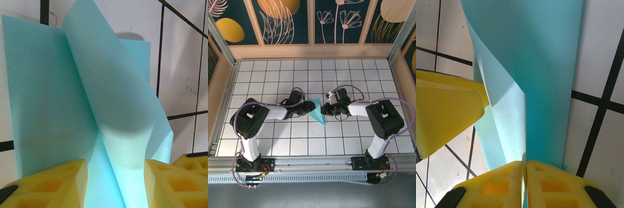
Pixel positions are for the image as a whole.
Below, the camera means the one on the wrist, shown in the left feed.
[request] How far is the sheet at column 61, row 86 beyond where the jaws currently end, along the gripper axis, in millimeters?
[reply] Still 10 mm.
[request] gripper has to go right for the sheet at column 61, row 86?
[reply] No.
